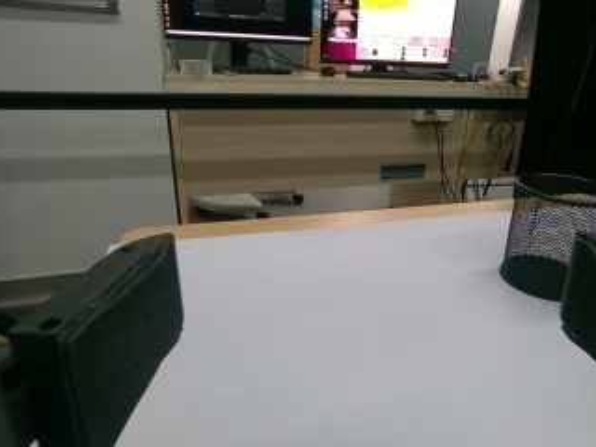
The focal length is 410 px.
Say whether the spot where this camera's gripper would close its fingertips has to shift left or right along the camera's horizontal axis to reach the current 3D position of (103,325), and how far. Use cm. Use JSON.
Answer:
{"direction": "left", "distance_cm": 4.8}

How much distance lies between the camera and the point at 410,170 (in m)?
1.689

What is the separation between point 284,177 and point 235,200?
0.600m

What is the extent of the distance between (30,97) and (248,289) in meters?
0.949

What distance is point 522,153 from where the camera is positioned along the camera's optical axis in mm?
1474

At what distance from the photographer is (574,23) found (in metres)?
1.266

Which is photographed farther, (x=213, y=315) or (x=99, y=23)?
(x=99, y=23)

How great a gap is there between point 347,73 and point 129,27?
2.843ft

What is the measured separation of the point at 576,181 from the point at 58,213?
1.485m

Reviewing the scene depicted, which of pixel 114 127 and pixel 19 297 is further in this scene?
pixel 19 297

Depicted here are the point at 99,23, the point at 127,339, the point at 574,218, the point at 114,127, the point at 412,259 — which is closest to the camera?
the point at 127,339

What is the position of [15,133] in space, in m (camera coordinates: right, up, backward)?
(-0.857, 0.276, -1.289)

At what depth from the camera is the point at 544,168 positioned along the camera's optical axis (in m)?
1.411

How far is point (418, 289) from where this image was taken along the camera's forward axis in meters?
0.374

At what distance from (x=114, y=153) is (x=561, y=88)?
154.1 cm

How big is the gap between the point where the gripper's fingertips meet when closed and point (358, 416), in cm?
16.9

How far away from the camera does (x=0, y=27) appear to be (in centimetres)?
118.8

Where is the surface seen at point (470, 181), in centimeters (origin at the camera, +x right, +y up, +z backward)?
(78.5, 19.1, -178.4)

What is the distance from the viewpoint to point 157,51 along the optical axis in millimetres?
1288

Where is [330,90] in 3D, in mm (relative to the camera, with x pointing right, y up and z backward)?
(120, 483, -1459)

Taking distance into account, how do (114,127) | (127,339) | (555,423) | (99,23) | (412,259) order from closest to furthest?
(127,339), (555,423), (412,259), (99,23), (114,127)

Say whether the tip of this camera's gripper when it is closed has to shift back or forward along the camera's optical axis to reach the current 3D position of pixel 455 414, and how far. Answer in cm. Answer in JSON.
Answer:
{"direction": "forward", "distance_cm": 12.7}

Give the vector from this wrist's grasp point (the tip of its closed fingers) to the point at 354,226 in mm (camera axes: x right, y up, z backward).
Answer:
(56, 4, -402)

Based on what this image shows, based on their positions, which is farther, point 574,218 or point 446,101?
point 446,101

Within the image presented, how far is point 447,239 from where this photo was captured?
1.573 ft

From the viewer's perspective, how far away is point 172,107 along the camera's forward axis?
1086mm

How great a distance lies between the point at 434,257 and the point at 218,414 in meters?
0.285
